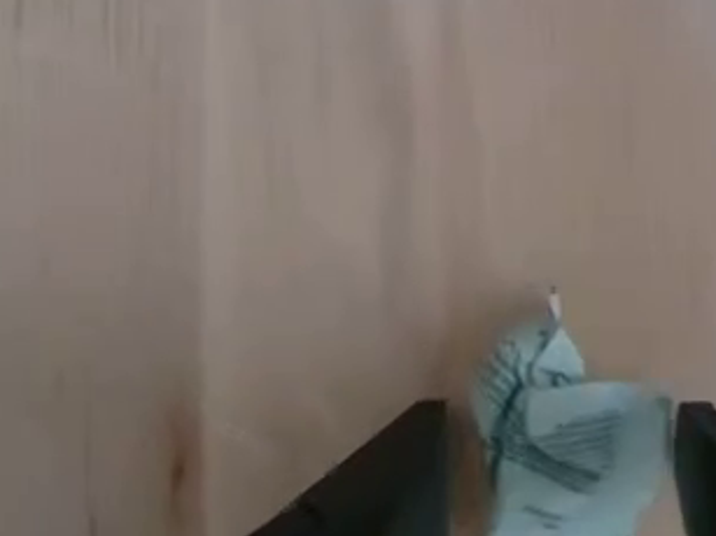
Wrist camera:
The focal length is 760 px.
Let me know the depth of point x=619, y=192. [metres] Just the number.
0.114
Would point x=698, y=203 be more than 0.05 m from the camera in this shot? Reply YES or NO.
YES
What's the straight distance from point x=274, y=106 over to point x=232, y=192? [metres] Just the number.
0.015
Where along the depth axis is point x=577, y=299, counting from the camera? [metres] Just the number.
0.113
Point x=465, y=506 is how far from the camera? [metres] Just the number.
0.111
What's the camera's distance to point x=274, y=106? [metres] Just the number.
0.124
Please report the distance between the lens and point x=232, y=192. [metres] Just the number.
0.123
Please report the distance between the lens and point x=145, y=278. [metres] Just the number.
0.123
